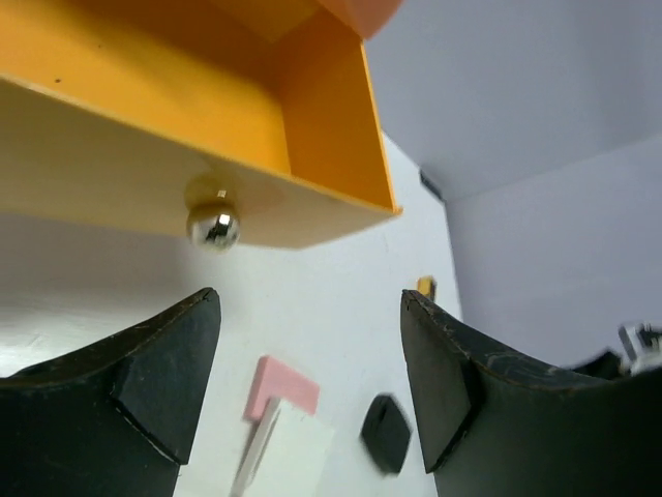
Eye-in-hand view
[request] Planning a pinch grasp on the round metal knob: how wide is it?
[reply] 21 millimeters
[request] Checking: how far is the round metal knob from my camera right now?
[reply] 167 millimeters
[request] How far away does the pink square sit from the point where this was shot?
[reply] 348 millimeters
